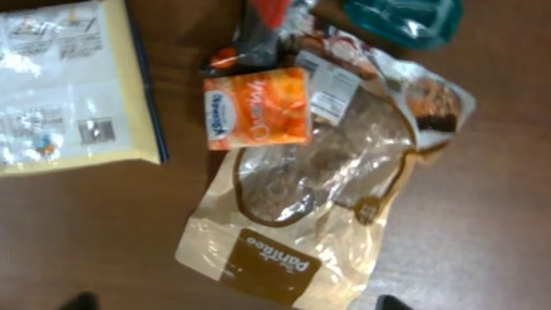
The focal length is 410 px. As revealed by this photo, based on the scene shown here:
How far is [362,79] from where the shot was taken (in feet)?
1.01

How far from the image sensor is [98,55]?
0.27 meters

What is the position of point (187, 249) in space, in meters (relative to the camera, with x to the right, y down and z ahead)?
(-0.077, 0.082, 0.348)

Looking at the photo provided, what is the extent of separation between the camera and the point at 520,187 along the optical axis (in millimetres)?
369

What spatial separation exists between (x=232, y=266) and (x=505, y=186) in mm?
243

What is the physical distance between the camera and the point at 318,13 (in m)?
0.32

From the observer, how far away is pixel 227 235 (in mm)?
333

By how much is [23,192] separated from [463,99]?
35.0cm

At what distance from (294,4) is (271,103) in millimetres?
68

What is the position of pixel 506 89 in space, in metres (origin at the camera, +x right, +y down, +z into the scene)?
(0.185, -0.052, 0.348)

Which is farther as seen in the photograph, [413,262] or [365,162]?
[413,262]

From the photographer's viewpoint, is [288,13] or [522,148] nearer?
[288,13]

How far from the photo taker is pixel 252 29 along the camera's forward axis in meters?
0.29

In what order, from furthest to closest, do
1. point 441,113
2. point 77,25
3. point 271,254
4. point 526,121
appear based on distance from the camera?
point 526,121 → point 271,254 → point 441,113 → point 77,25

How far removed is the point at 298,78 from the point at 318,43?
0.05m

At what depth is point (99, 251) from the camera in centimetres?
34.4

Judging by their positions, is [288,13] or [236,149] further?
[236,149]

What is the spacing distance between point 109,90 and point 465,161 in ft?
0.95

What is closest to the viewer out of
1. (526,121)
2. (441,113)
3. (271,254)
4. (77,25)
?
(77,25)

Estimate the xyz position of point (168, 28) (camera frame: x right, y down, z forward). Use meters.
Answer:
(-0.082, -0.097, 0.308)

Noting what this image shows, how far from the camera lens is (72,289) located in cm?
34.9

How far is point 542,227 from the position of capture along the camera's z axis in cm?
38.1

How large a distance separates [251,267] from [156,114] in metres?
0.15
